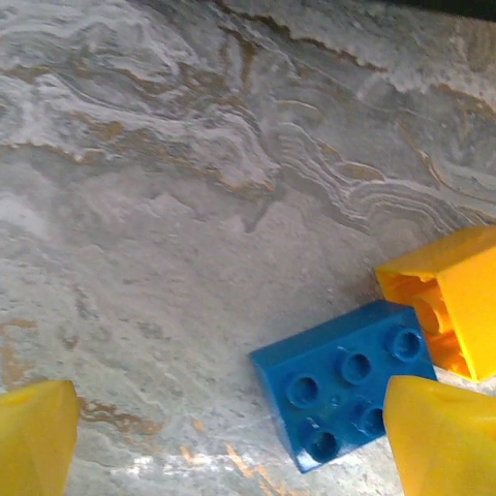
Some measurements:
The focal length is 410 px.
- Should a centred tool travel away from or towards the left side of the frame to grab the blue lego at (324,376)?
= away from
- In which direction, right or left, would the yellow-orange lego at (476,286) travel across the frame if it were brought toward the middle?
= left
- If objects in the photo were listed from top to bottom, which of the yellow-orange lego at (476,286) or the blue lego at (324,376) would come later?
= the blue lego
- If the yellow-orange lego at (476,286) were moved to the opposite side of the gripper, would it then be to the left of the gripper from the camera's view?
= yes
